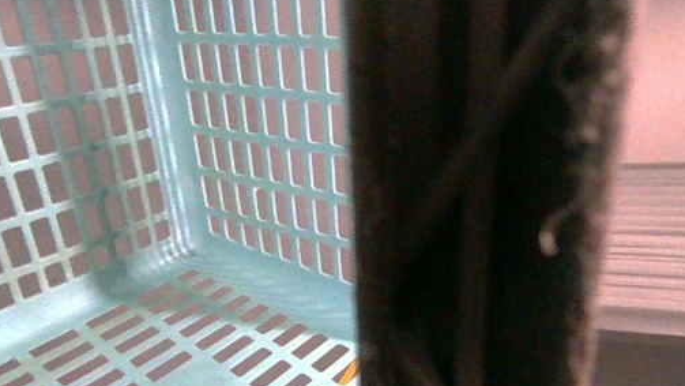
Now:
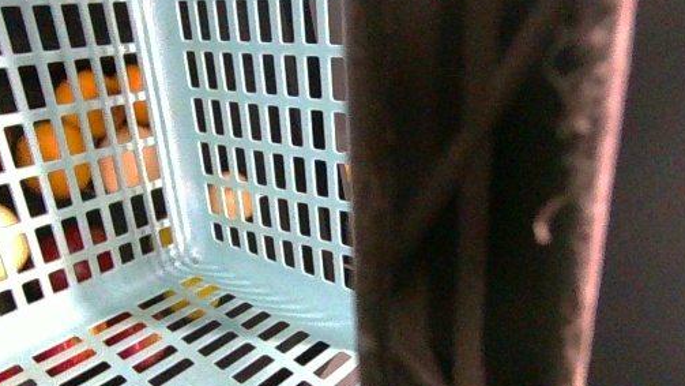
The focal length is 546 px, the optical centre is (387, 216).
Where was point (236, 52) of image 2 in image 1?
[232, 44]
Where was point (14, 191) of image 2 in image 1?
[8, 185]
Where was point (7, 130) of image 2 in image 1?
[0, 123]
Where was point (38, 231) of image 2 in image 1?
[33, 224]
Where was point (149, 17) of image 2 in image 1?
[143, 8]
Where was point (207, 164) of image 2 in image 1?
[203, 157]
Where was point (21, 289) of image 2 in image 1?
[16, 283]
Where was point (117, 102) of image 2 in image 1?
[112, 95]
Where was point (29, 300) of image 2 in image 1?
[25, 294]
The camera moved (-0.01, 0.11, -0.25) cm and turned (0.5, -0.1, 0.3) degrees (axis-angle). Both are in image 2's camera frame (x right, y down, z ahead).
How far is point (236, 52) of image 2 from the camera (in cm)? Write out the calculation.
Same point in image 1: (232, 44)
Lens distortion: small
With the camera's turn undone = (232, 44) rotated by (-0.5, 0.1, -0.3) degrees = (233, 50)
Shift in x = 233 - 236 = -3 px, too small to triangulate
Depth by eye ~ 29.6 cm
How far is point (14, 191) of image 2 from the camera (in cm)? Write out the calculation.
Same point in image 1: (8, 185)
Lens distortion: small
With the camera's turn undone = (8, 185) rotated by (-0.5, 0.1, -0.3) degrees = (9, 192)
Shift in x = 9 - 14 = -5 px, too small to triangulate
Depth by eye ~ 27.1 cm
